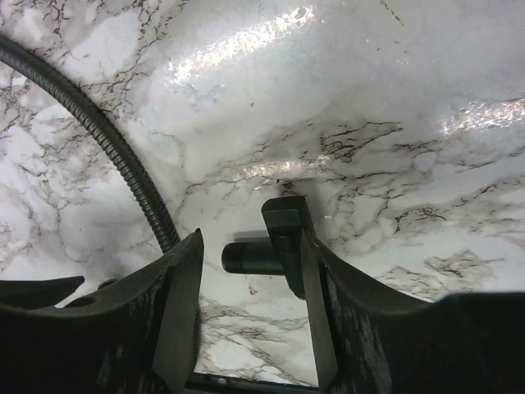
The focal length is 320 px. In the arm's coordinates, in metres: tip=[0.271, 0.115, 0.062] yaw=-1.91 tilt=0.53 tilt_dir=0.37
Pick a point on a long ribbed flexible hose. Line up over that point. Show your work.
Long ribbed flexible hose: pixel (15, 57)
Spot straight below the gripper: (272, 211)
Gap right in the picture ≈ -0.169 m
Gap up in the picture ≈ 0.074 m
Picture right, in the arm's axes = (cos(yaw), sin(yaw)) = (cos(-1.91), sin(-1.91)) = (-0.333, -0.943)
Picture up, in the arm's axes = (-sin(yaw), cos(yaw)) = (0.943, -0.333)
Move = gap right * picture right + gap up * picture up = -0.169 * (-0.333, -0.943) + 0.074 * (0.943, -0.333) = (0.126, 0.135) m
Target = tip + move = (0.271, 0.115) + (0.126, 0.135) = (0.397, 0.250) m
Distance to move = sqrt(0.126^2 + 0.135^2) = 0.185 m
Already lined up (within 0.02 m)? 0.185 >= 0.02, so no
